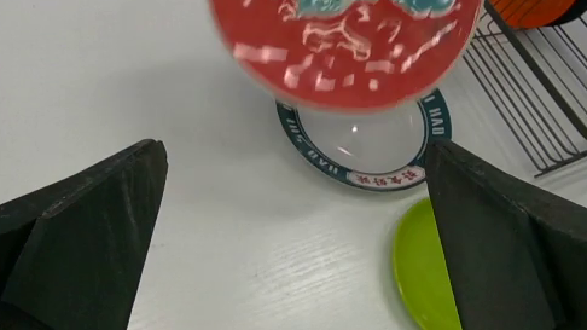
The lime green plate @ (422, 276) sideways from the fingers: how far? right 10.5 cm
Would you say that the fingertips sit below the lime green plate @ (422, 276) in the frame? no
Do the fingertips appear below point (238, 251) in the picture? no
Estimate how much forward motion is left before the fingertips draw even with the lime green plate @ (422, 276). 6.1 cm
